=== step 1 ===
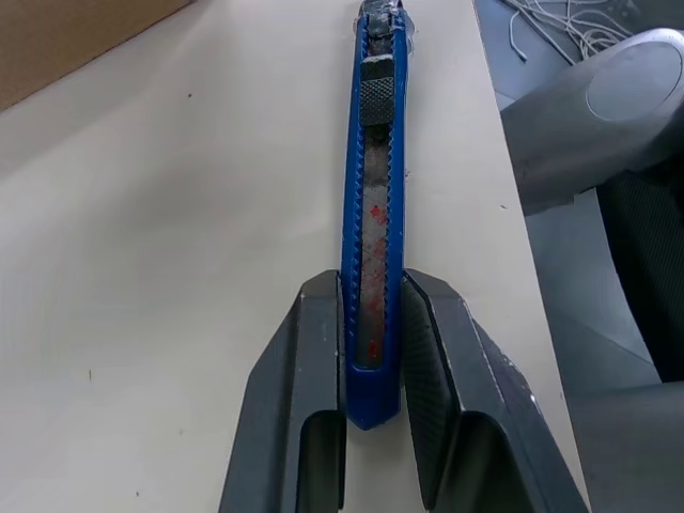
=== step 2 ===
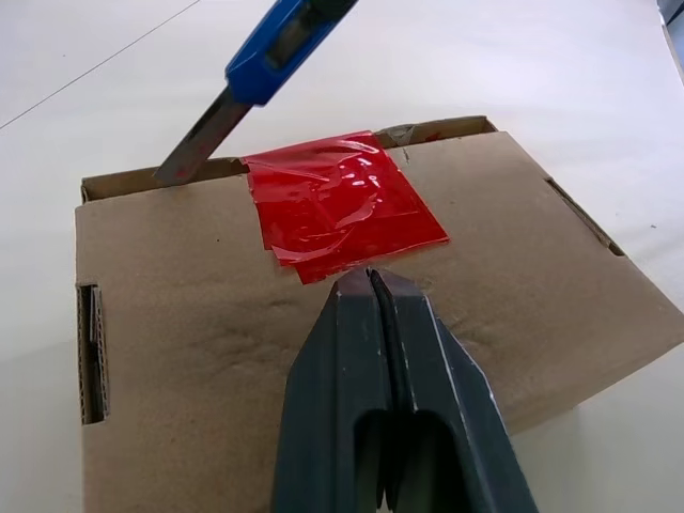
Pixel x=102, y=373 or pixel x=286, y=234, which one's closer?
Pixel x=102, y=373
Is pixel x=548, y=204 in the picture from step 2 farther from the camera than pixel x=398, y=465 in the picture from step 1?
Yes
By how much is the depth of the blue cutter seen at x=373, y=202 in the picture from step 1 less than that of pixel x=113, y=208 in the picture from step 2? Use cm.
2.3 cm
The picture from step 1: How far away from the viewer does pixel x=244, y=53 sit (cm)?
Roughly 13.4 cm
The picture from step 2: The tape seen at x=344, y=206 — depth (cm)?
Roughly 13.2 cm
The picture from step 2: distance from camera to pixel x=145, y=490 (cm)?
Roughly 7.6 cm
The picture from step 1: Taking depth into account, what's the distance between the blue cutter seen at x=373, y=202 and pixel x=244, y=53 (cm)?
Roughly 7.2 cm
